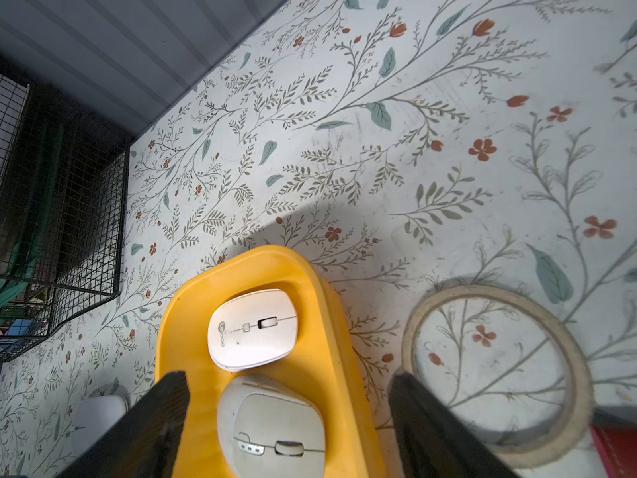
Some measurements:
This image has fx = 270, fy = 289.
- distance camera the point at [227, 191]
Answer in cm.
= 32.6
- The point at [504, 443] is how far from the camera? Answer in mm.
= 169
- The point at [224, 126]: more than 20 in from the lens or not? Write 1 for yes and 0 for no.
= 0
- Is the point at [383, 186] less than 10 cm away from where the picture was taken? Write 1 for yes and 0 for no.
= 0
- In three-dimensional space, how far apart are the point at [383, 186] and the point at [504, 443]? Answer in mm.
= 176
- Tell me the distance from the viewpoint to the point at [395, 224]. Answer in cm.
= 22.8
